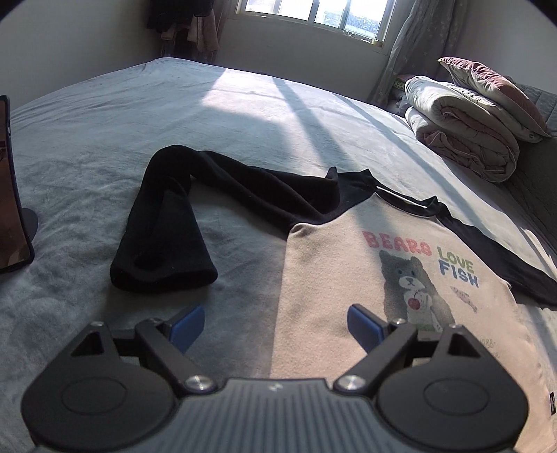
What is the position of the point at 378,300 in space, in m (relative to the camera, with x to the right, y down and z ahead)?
(0.098, 0.051, 0.228)

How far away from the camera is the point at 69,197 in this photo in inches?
9.27

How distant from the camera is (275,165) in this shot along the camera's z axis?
14.90 inches

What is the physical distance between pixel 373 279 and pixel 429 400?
0.682ft

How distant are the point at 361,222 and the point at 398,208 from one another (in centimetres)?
10.2

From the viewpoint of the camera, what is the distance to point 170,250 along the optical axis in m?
0.208

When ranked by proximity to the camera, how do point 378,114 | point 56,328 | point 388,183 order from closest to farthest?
point 56,328
point 388,183
point 378,114

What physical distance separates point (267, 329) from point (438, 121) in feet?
3.279

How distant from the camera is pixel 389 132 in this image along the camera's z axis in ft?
2.623

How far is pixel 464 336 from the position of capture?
0.074 metres

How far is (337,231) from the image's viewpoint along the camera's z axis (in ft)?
0.939

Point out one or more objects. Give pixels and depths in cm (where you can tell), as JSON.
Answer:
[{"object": "grey bed", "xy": [103, 147], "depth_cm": 33.2}, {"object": "beige sweatshirt", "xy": [334, 264], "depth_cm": 25.0}, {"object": "window", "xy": [313, 14]}, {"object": "rolled duvet", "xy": [467, 139], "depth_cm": 76.2}, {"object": "pillow", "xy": [494, 86]}, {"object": "stand", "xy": [30, 223]}]

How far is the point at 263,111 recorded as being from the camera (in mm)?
608

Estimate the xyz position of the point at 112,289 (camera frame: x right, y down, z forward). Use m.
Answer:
(-0.129, 0.035, 0.177)

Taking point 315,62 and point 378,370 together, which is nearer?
point 378,370

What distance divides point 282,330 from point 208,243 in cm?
10.9

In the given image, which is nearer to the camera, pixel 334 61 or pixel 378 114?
pixel 378 114

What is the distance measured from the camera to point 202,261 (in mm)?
206
